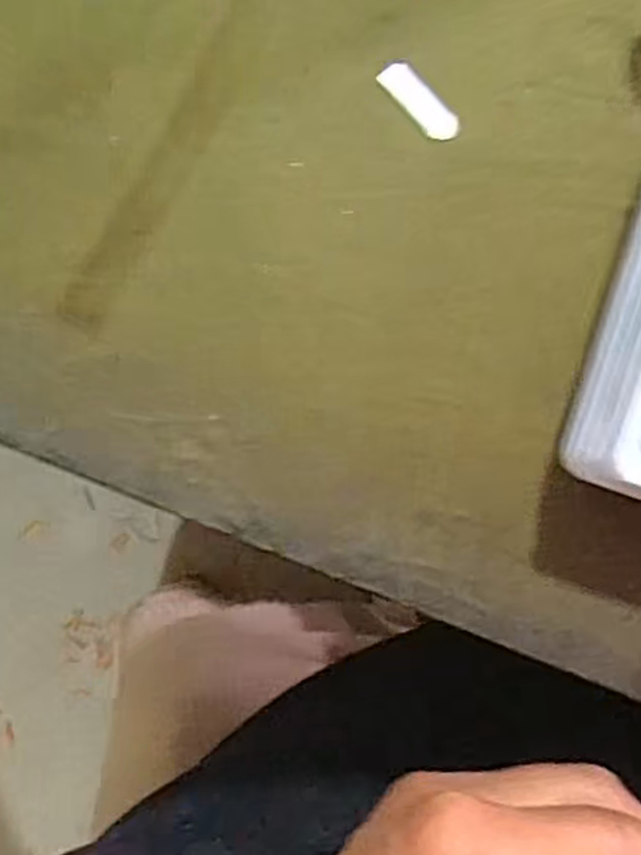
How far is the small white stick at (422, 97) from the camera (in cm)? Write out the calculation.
Opposite edges: (386, 66), (454, 139)
Real span ≈ 2.6 cm
Span in the image = √((454 − 386)² + (139 − 66)²) = 100 px
Focal length ≈ 840 px
Distance from the camera = focal length × real span / span in the image = 840 × 2.6 / 100 = 21.8 cm
